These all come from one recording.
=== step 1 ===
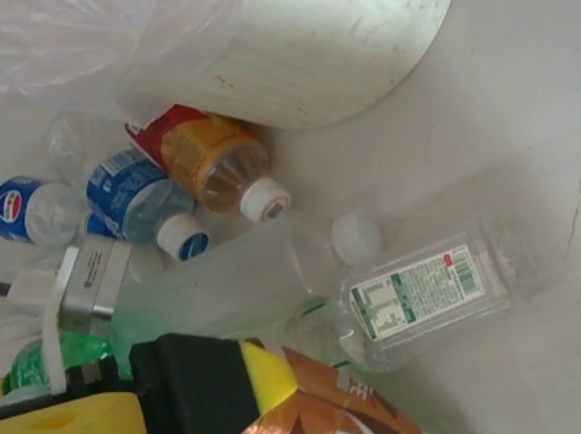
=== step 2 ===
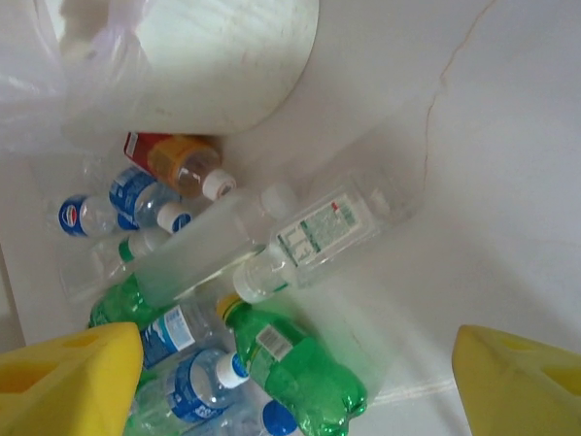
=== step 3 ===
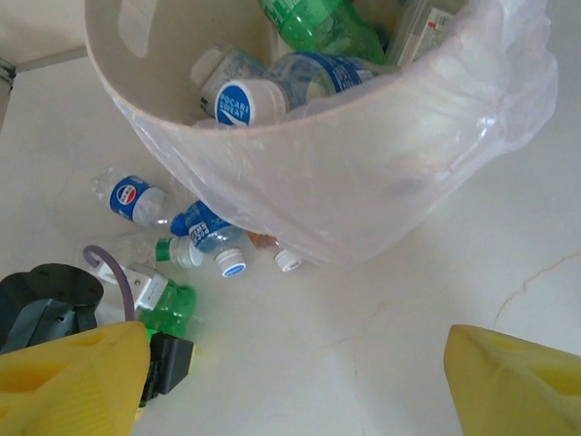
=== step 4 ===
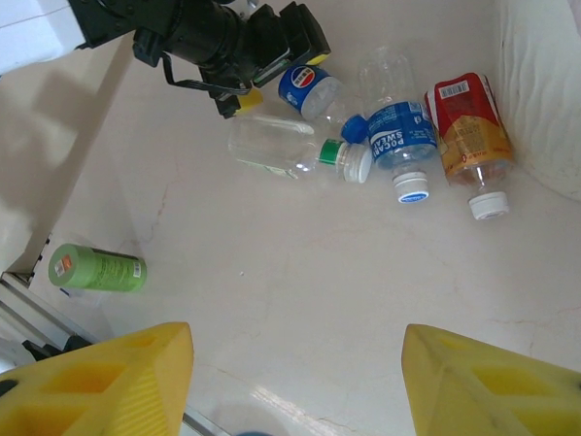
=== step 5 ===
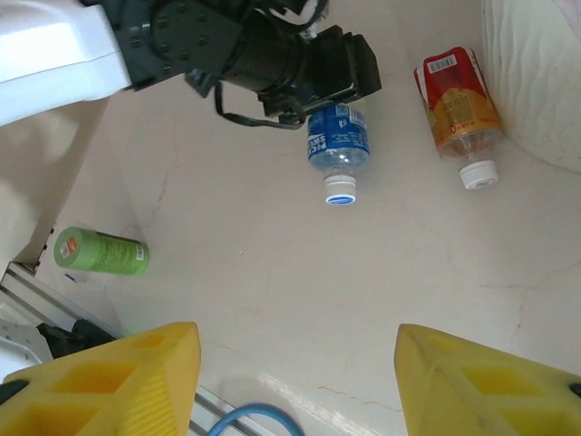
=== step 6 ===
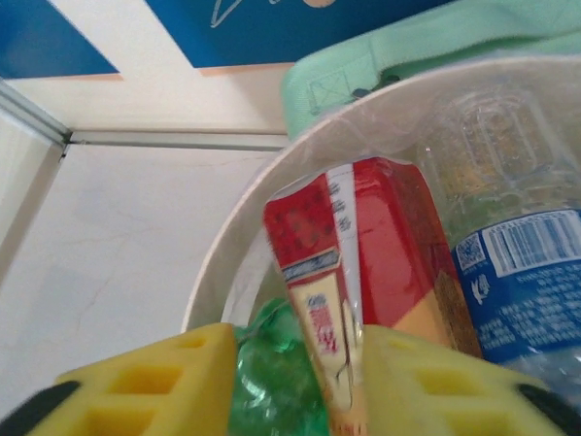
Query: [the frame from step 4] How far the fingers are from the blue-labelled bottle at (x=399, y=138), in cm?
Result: roughly 29.8 cm
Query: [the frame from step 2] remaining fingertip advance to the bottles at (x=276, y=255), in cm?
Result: roughly 19.2 cm
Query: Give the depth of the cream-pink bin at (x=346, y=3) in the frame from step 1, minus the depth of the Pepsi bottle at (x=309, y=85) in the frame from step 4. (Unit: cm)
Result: -14.8 cm
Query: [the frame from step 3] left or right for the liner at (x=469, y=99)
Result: right
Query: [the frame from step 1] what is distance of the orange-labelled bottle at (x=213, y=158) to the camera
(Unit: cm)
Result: roughly 36.7 cm
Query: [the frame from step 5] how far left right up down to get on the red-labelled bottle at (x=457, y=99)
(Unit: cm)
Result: 14.7 cm right and 0.3 cm up
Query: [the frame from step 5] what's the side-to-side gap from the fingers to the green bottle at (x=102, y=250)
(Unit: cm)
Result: 23.4 cm left
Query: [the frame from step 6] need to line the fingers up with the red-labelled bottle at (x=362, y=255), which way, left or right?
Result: right
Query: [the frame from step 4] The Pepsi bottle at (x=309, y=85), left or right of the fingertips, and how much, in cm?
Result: 1.4 cm right
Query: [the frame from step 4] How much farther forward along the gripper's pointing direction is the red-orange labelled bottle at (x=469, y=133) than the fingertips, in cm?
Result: roughly 26.3 cm
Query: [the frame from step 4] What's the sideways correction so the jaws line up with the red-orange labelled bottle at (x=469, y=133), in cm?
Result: 15.3 cm right
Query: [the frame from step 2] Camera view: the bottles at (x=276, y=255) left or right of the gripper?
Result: left
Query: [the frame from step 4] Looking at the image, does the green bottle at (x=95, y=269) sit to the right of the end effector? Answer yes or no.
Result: no
